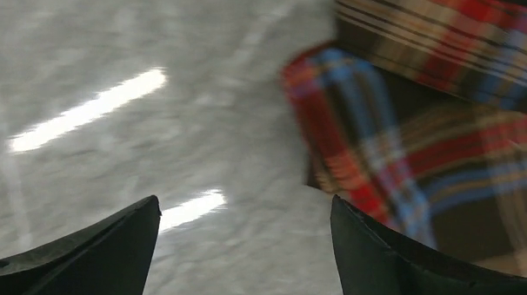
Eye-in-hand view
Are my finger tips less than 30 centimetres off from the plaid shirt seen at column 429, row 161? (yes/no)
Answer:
Yes.
